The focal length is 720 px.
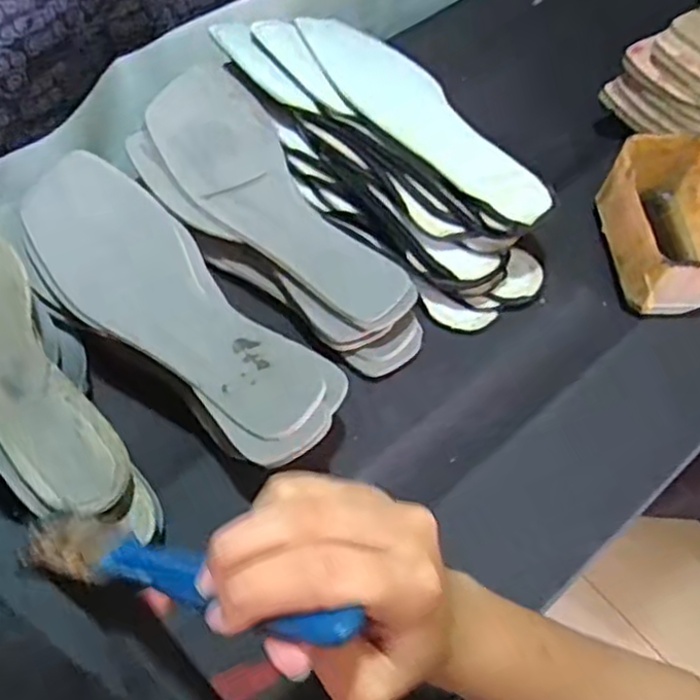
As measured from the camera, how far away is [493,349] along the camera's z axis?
58.0 centimetres

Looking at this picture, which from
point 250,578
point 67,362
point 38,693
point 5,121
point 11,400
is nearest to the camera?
point 250,578

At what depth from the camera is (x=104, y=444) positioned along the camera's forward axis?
393 millimetres

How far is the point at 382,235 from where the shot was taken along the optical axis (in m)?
0.582

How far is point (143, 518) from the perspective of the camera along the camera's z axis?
404 mm

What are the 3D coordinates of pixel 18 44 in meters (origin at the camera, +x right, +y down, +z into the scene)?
(-0.283, -0.254, 0.634)

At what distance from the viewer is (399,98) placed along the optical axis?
0.615m

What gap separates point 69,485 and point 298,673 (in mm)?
229

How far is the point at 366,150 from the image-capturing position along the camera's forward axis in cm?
57.9

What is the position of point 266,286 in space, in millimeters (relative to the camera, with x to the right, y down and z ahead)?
(-66, -45, 565)

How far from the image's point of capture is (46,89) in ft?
2.241

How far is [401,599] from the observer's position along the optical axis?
207 mm

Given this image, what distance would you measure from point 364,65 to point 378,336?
241 mm

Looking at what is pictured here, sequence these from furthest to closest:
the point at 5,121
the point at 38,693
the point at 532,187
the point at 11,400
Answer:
the point at 5,121 > the point at 532,187 > the point at 11,400 > the point at 38,693

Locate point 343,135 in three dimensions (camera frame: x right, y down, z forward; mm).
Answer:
(-7, -161, 587)

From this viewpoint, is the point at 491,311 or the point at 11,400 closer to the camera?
the point at 11,400

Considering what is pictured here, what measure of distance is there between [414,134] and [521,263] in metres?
0.131

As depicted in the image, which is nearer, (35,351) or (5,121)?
(35,351)

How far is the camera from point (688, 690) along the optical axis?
33.7 centimetres

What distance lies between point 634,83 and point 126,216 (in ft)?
1.481

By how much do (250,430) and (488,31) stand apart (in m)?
0.648

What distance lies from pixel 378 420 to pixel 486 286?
0.139 metres

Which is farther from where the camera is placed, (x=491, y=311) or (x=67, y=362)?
(x=491, y=311)
